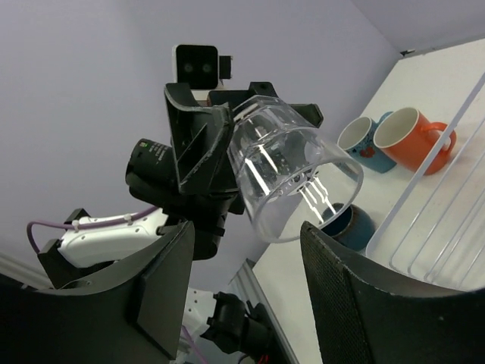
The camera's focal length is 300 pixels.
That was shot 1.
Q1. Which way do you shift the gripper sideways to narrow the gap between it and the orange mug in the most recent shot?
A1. Right

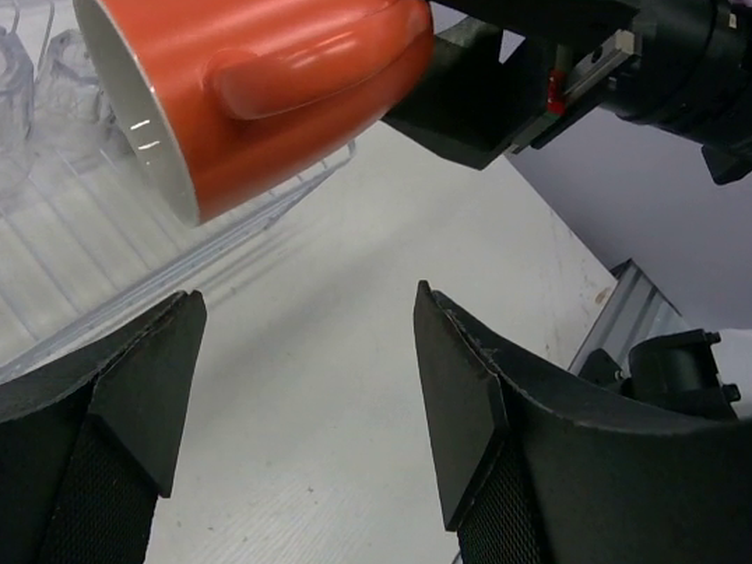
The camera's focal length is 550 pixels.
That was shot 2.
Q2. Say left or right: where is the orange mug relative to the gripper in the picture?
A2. Left

